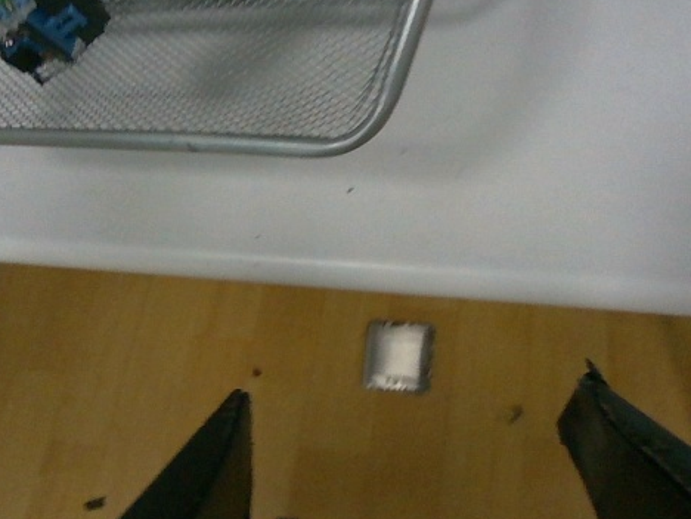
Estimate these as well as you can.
[request] How far does the camera sit from the wood floor @ (86, 391)?
[reply] 1177 millimetres
[request] Need to know how much deeper pixel (309, 447) is than pixel (275, 280).
[reply] 741 millimetres
[request] Is pixel (358, 323) nearer than 500 millimetres to the camera or not?
[reply] No
[request] Pixel (200, 250) is less than 120 millimetres from camera, true?
[reply] No
